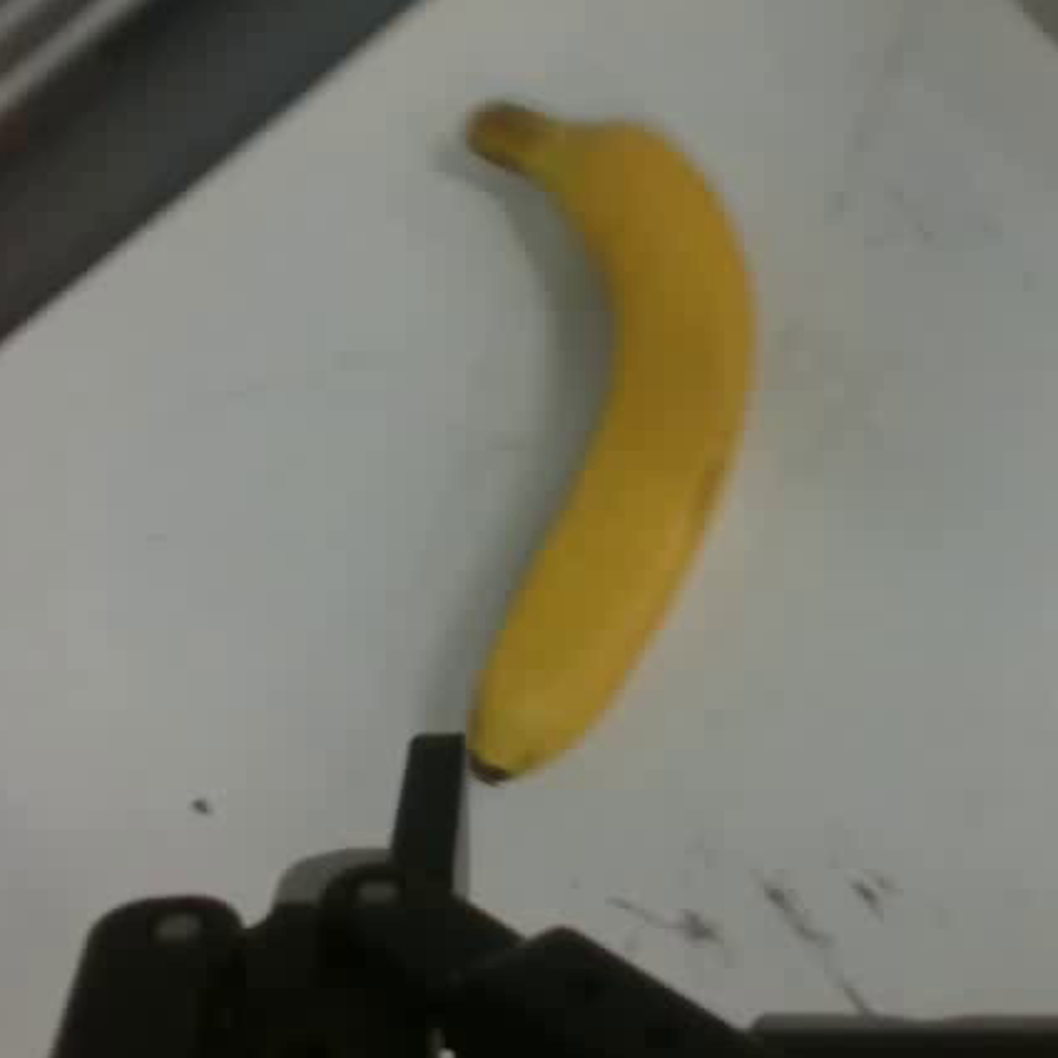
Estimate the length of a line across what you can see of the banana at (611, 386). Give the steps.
Actual size ≈ 15.3 cm
Opposite edges: (611, 123), (611, 705)
Size in the image = 705 − 123 = 582 px
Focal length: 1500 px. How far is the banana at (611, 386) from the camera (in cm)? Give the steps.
Distance from the camera = focal length × actual size / size in the image = 1500 × 15.3 / 582 = 39.4 cm
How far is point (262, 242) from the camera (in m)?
0.433
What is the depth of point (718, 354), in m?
0.378
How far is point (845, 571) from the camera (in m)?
0.399
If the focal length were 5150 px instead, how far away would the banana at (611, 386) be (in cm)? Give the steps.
Distance from the camera = focal length × actual size / size in the image = 5150 × 15.3 / 582 = 135.4 cm
